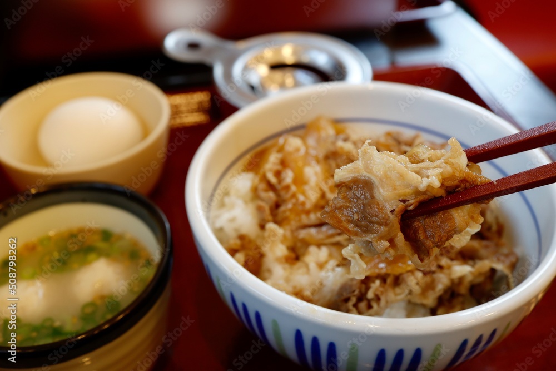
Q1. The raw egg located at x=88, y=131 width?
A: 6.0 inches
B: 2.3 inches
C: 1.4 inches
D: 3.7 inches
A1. C

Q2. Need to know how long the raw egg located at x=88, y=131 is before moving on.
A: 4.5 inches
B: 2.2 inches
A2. B

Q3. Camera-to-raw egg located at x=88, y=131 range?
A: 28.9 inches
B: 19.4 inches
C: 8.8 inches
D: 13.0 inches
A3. D

